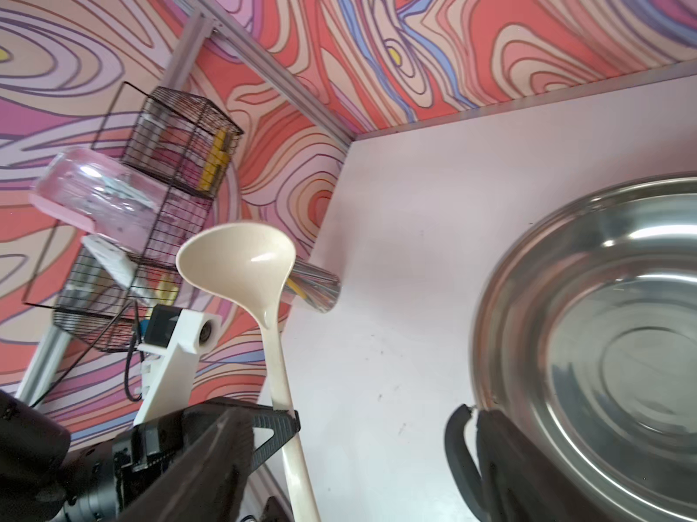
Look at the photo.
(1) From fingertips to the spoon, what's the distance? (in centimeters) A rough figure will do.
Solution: 20
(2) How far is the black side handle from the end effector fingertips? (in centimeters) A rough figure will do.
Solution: 20
